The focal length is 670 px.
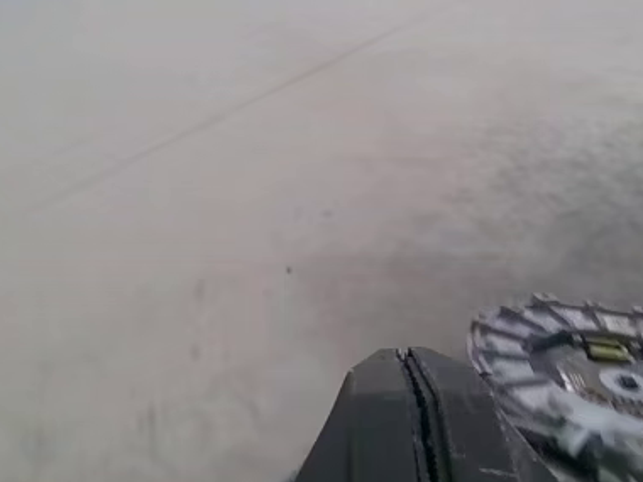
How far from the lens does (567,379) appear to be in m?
0.154

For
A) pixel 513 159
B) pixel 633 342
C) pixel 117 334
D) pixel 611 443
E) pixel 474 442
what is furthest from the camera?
pixel 513 159

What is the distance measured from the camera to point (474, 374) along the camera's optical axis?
80 millimetres

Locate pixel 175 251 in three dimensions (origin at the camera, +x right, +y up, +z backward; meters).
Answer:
(-0.060, -0.005, -0.277)

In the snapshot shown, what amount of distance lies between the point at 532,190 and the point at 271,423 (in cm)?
17.1

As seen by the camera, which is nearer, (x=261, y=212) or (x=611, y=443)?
(x=611, y=443)

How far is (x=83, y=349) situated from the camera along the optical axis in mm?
230

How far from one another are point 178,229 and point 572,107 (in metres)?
0.232

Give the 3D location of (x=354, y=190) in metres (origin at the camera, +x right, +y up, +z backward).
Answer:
(0.015, 0.023, -0.310)

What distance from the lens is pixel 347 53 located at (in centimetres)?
47.4

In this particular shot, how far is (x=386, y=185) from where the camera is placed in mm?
313

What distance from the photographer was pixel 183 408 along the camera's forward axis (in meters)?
0.206

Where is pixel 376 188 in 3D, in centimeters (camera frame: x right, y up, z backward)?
(2.5, 2.3, -31.1)

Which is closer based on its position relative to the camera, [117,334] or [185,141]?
[117,334]

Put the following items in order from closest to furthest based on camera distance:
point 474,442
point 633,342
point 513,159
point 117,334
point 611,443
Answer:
point 474,442
point 611,443
point 633,342
point 117,334
point 513,159

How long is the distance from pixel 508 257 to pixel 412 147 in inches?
4.13

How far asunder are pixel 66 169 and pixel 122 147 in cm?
3.2

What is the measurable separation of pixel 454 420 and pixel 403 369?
0.52 inches

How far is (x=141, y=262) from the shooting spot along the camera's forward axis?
27.2 cm

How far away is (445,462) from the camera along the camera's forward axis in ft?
0.210

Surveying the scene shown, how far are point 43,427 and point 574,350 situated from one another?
0.509 feet

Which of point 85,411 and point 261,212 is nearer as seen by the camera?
point 85,411

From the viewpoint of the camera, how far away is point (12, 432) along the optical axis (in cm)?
19.9
